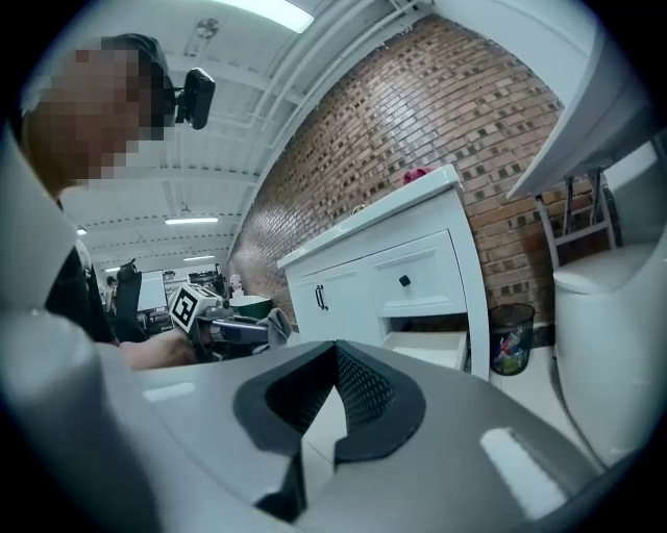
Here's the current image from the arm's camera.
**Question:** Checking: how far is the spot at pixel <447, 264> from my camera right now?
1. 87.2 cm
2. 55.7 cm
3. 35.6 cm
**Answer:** 3. 35.6 cm

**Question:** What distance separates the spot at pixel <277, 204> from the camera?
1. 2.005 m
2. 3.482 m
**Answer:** 1. 2.005 m

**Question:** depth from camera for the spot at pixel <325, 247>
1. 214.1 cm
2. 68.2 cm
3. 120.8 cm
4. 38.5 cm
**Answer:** 2. 68.2 cm

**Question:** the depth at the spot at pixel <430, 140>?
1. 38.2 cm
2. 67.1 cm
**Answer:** 2. 67.1 cm

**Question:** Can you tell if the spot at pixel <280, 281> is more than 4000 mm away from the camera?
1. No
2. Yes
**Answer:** 1. No

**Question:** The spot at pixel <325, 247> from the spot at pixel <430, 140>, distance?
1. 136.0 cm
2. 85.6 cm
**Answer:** 2. 85.6 cm

